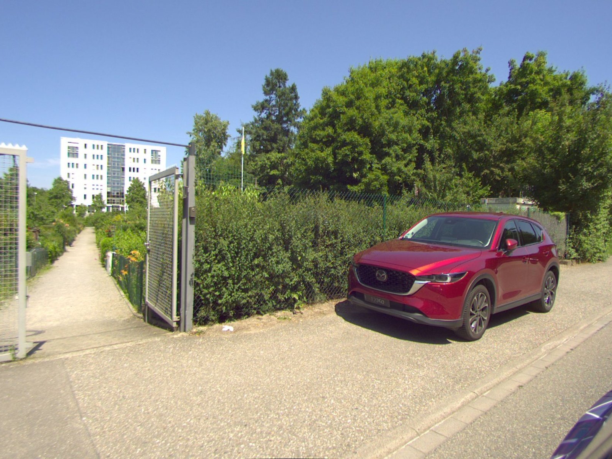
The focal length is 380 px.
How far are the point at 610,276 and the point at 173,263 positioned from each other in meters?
12.5

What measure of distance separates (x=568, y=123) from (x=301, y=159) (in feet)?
55.7

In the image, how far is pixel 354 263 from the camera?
239 inches

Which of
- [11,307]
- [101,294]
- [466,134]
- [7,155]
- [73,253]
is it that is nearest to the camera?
[7,155]

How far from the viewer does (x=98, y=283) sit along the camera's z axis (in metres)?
13.9

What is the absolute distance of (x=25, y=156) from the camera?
3.65 m

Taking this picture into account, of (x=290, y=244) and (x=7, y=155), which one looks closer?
(x=7, y=155)

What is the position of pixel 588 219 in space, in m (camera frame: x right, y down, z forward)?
(10.31, -0.34, 14.26)

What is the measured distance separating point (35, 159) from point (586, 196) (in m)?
16.6

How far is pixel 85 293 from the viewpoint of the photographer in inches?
438

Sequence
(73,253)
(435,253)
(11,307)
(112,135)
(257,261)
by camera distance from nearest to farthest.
(112,135)
(435,253)
(257,261)
(11,307)
(73,253)

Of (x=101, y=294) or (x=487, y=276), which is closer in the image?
(x=487, y=276)

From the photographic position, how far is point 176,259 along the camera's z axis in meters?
4.90

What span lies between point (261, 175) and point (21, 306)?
37109 millimetres

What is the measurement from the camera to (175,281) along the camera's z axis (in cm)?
522

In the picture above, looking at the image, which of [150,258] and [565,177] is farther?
[565,177]

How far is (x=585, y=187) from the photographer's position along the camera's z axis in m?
13.7

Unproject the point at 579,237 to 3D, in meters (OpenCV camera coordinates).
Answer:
(10.04, 0.28, 14.35)

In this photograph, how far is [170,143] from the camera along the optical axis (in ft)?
15.0

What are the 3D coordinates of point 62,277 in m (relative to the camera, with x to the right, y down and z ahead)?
(-10.66, 2.01, 16.24)

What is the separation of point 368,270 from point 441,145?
2493 cm

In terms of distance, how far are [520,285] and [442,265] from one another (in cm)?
181

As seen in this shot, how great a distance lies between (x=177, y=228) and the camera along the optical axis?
516 cm
